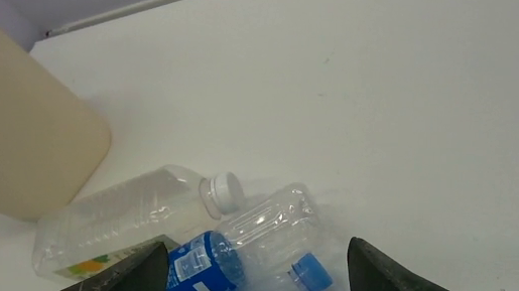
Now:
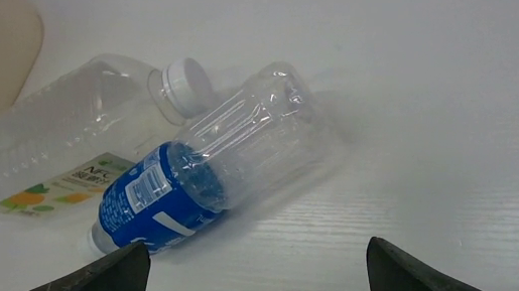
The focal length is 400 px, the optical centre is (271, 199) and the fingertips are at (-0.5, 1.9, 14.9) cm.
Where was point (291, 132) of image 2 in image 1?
[301, 232]
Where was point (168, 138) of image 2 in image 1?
[210, 228]
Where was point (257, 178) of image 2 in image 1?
[273, 264]
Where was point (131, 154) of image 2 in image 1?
[180, 238]
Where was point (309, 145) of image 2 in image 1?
[313, 243]
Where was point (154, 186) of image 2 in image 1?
[198, 262]
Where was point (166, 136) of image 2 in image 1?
[208, 226]
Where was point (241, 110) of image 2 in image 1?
[268, 213]
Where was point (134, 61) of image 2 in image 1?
[190, 171]
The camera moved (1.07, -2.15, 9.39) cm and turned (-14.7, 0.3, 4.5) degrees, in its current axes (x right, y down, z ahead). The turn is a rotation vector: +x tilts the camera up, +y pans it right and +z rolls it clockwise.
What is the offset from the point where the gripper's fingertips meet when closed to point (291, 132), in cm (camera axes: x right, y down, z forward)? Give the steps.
In image 1: (301, 232)
Lens distortion: small
With the camera's turn undone = (301, 232) rotated by (14.7, -0.3, -4.5) degrees = (298, 126)
Disparity in x = 298 - 291 = 7 px, too small to triangulate
Estimated depth ≈ 24.9 cm
Right of the camera = (x - centre x) · depth / focal length = (291 - 271) · 24.9 / 400 = 1.2 cm
Down from the camera = (y - centre y) · depth / focal length = (132 - 199) · 24.9 / 400 = -4.2 cm
From the fingertips = (right, down, depth) - fingertips = (1.2, -4.2, 24.9) - (-0.5, 1.9, 14.9) = (1.7, -6.1, 10.0) cm
If I closed now, would that point be between the fingertips? no
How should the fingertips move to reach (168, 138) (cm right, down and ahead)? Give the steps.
In image 1: (210, 228)
Lens distortion: small
With the camera's turn undone = (210, 228) rotated by (14.7, -0.3, -4.5) degrees = (205, 129)
Disparity in x = 205 - 168 = 37 px
Pixels from centre = 205 - 271 = -66 px
Depth = (focal length · move right - pixels from centre · move ahead) / disparity = (400 · 1.07 - (-66) · 9.39) / 37 = (428 - (-619.74)) / 37 = 1047.74 / 37 = 28.3 cm
Right of the camera = (x - centre x) · depth / focal length = (168 - 271) · 28.3 / 400 = -7.3 cm
Down from the camera = (y - centre y) · depth / focal length = (138 - 199) · 28.3 / 400 = -4.3 cm
From the fingertips = (right, down, depth) - fingertips = (-7.3, -4.3, 28.3) - (-0.5, 1.9, 14.9) = (-6.8, -6.2, 13.4) cm
If I closed now, would that point be between the fingertips? no
